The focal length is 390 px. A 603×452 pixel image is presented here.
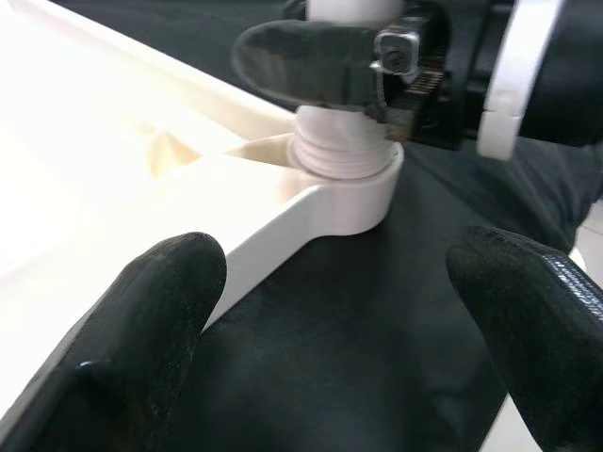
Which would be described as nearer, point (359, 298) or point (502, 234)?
point (502, 234)

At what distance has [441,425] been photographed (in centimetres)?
12.9

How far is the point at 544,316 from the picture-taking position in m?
0.07

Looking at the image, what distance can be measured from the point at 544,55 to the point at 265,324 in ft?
0.43

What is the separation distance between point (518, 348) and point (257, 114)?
0.575ft

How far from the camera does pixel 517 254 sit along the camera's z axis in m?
0.07

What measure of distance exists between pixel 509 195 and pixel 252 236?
0.502ft

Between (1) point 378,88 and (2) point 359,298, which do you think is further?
(2) point 359,298

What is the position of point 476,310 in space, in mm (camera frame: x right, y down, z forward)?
(39, 19, 87)

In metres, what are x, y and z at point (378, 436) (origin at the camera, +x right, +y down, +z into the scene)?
(0.025, 0.071, 0.128)

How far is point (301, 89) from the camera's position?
4.73 inches

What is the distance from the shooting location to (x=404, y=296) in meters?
0.17

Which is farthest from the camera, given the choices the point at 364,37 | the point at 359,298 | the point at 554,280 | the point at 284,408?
the point at 359,298

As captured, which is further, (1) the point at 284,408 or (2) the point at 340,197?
(2) the point at 340,197

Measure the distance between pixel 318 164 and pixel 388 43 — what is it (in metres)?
0.07

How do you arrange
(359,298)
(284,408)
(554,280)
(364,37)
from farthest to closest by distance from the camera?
(359,298), (284,408), (364,37), (554,280)

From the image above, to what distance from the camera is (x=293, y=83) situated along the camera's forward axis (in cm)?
12.0

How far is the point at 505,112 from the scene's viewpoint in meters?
0.10

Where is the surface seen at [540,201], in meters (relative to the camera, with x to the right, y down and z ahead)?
(0.131, -0.014, 0.212)

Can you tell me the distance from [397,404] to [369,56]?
0.12m

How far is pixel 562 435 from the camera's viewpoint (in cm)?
6.2

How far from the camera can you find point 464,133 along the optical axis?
11.7cm

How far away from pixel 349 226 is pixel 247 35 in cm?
9.7
